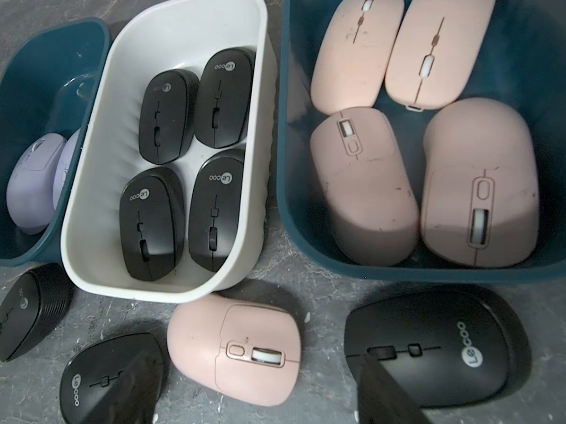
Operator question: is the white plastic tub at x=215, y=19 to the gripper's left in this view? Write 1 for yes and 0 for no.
1
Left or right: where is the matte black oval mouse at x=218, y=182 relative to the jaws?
Looks like left.
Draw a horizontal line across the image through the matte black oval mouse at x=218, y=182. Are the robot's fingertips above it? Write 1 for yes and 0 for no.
0.
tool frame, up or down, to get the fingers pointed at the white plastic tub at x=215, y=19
Move up.
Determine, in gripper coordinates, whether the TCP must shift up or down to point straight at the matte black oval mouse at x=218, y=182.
The gripper should go down.
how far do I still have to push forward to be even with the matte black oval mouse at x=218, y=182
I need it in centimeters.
16.5 cm from the fingertips.
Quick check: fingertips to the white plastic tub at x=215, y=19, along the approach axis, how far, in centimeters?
About 26.5 cm.
